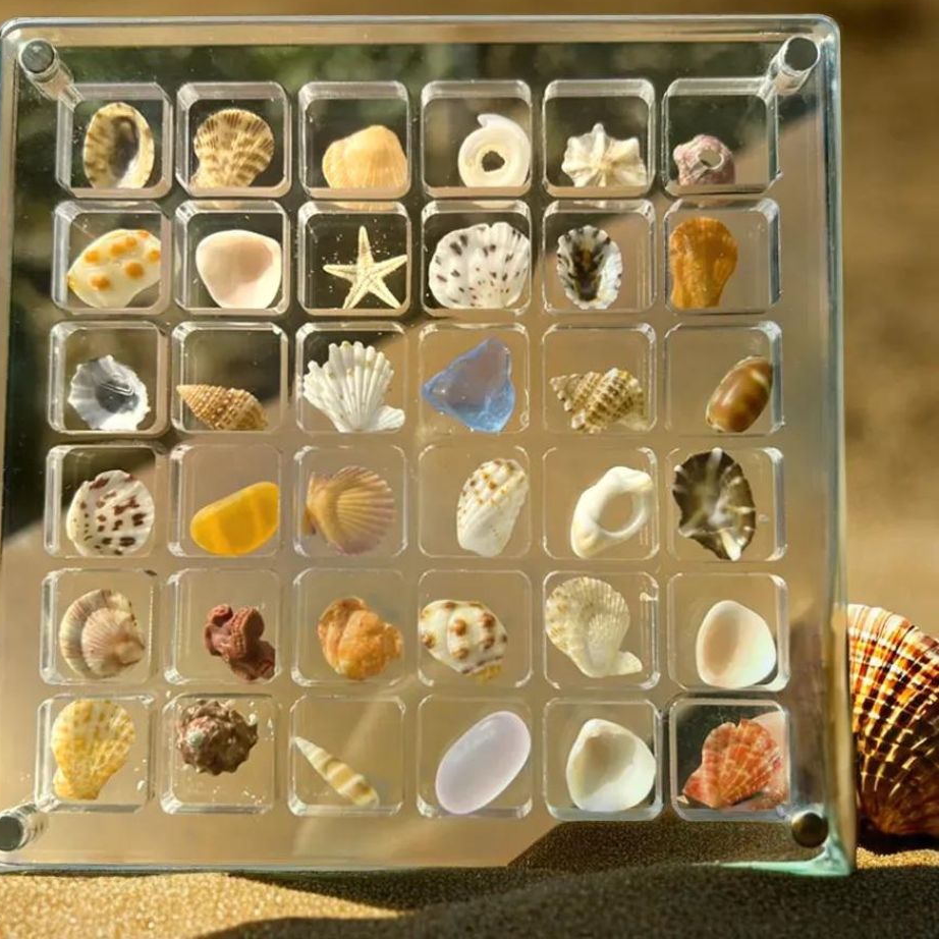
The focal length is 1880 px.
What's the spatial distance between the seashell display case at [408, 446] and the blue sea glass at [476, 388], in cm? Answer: 1.1 cm
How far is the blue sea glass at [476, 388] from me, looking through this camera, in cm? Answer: 22.0 cm
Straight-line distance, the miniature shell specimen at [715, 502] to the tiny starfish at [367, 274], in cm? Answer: 4.9 cm
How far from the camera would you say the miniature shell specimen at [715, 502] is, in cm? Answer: 21.8 cm
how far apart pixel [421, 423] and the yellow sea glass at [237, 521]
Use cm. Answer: 2.4 cm
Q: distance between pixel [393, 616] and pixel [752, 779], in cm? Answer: 4.5 cm
